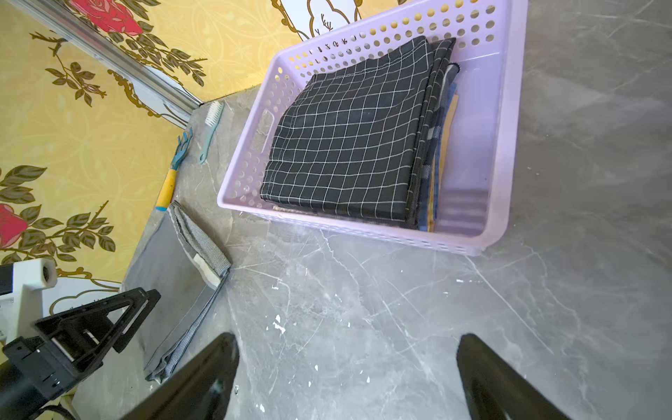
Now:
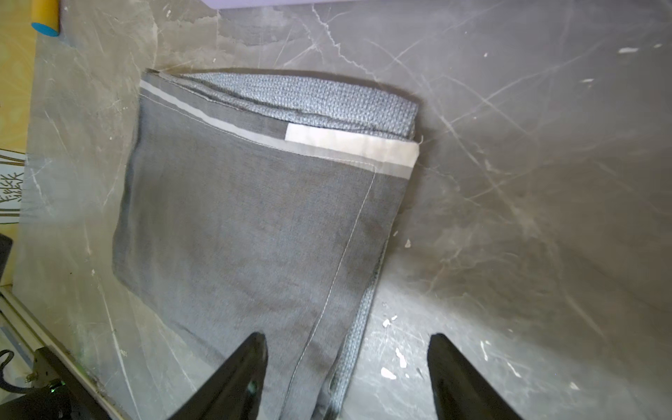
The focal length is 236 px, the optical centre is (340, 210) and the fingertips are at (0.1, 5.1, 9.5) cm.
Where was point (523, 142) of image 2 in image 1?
[422, 321]
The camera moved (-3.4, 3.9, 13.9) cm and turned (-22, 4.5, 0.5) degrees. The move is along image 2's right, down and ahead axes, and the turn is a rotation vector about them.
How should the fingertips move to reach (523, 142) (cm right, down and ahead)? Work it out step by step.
Same point in image 1: (422, 321)
Lens distortion: small
With the camera's turn undone = (422, 321) rotated by (22, -4.5, -0.5) degrees = (396, 221)
Disparity in x = 396 - 523 = -127 px
Pixels from centre = 396 - 340 = 56 px
Depth = (focal length * move right - pixels from centre * move ahead) / disparity = (236 * (-3.4) - 56 * 13.9) / (-127) = (-802.4 - 778.4) / (-127) = -1580.8 / (-127) = 12.4 cm
Right of the camera ~ 9.6 cm
Down from the camera ~ -3.4 cm
From the fingertips = (right, down, depth) - fingertips = (9.6, -3.4, 12.4) - (0.1, 5.1, 9.5) = (9.5, -8.5, 2.9) cm
Between the fingers? no
